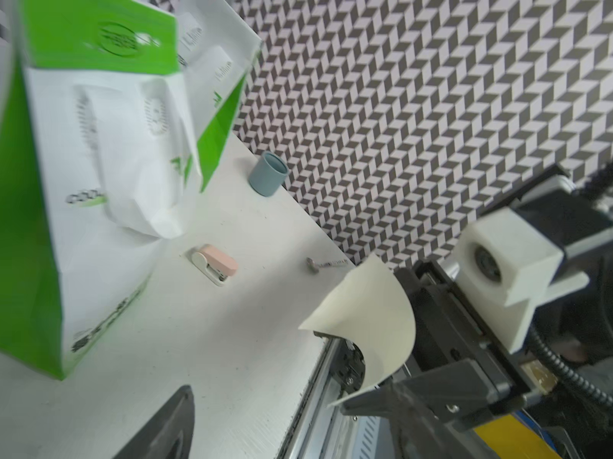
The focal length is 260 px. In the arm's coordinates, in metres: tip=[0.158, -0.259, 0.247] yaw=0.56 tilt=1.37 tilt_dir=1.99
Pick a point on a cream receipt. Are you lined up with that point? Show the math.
Cream receipt: pixel (366, 318)
Spot straight below the gripper: below the image
Gap right in the image ≈ 0.066 m
Gap up in the image ≈ 0.055 m
Image right, in the arm's axes = (cos(yaw), sin(yaw)) = (cos(0.56), sin(0.56)) = (0.847, 0.531)
Image up, in the arm's axes = (-sin(yaw), cos(yaw)) = (-0.531, 0.847)
Move = gap right × image right + gap up × image up = 0.066 × (0.847, 0.531) + 0.055 × (-0.531, 0.847) = (0.027, 0.082) m
Target = tip + move = (0.158, -0.259) + (0.027, 0.082) = (0.185, -0.177) m
Distance to move = √(0.027² + 0.082²) = 0.086 m
Lined up (within 0.02 m)? 0.086 ≥ 0.02, so no
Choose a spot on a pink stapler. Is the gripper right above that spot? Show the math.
Pink stapler: pixel (213, 264)
Spot straight below the gripper: below the image
Gap right in the image ≈ 0.017 m
Gap up in the image ≈ 0.241 m
Image right, in the arm's axes = (cos(yaw), sin(yaw)) = (cos(0.56), sin(0.56)) = (0.847, 0.531)
Image up, in the arm's axes = (-sin(yaw), cos(yaw)) = (-0.531, 0.847)
Move = gap right × image right + gap up × image up = 0.017 × (0.847, 0.531) + 0.241 × (-0.531, 0.847) = (-0.114, 0.213) m
Target = tip + move = (0.158, -0.259) + (-0.114, 0.213) = (0.044, -0.046) m
Distance to move = √((-0.114)² + 0.213²) = 0.242 m
Lined up (within 0.02 m)? 0.242 ≥ 0.02, so no
